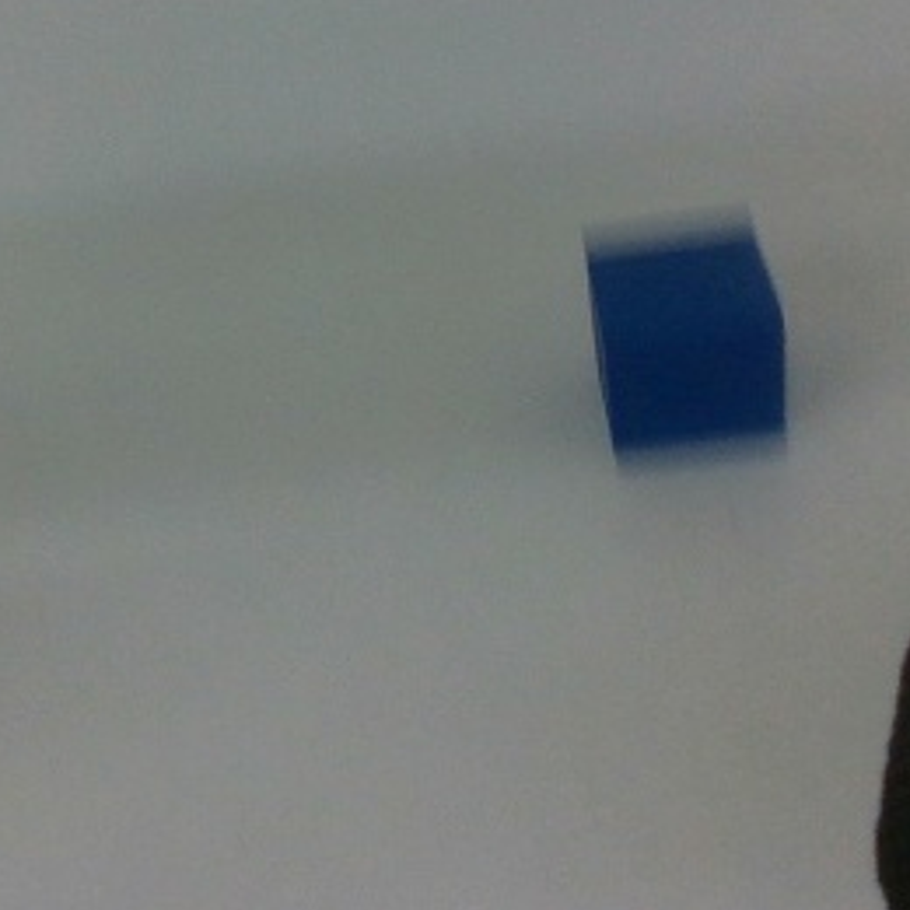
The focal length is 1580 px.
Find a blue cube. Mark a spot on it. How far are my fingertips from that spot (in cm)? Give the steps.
Where the fingertips would meet: pixel (396, 746), depth ≈ 11.9 cm
Blue cube: pixel (691, 362), depth ≈ 44.3 cm
Ahead = object depth - fingertip depth = 44.3 - 11.9 = 32.4 cm
Right of the fingertips ≈ 10.3 cm
Down from the fingertips ≈ -2.0 cm
Total distance = √(ahead² + right² + down²) = √(32.4² + 10.3² + (-2.0)²) = 34.1 cm
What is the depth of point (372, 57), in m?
0.610
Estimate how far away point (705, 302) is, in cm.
43.3
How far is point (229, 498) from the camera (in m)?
0.480
